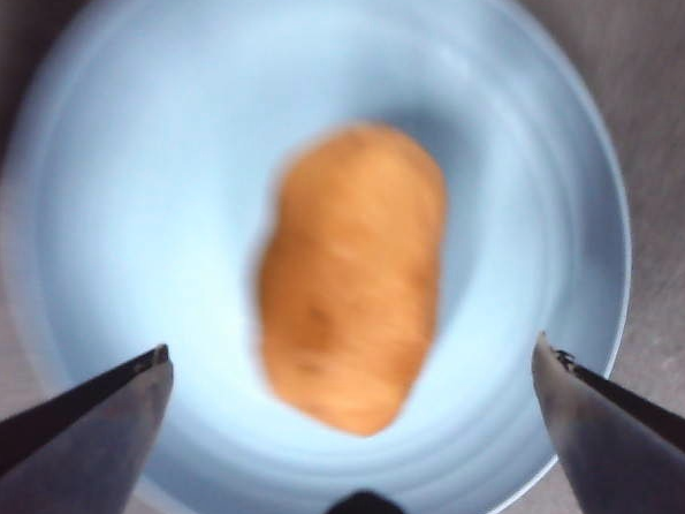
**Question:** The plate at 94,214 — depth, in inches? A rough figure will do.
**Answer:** 8

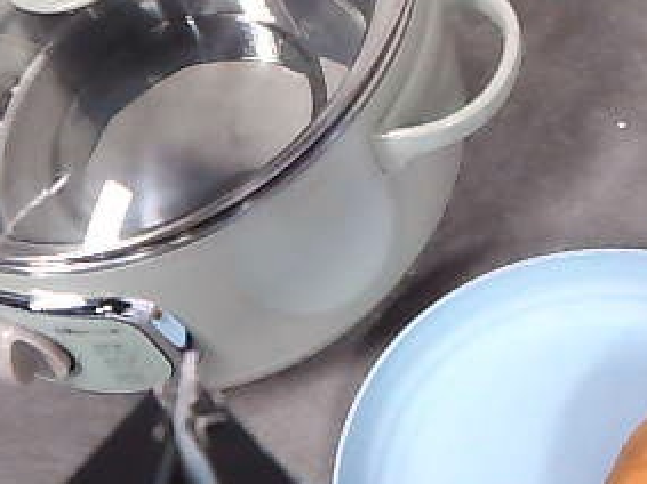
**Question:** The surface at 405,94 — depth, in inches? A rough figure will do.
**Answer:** 14

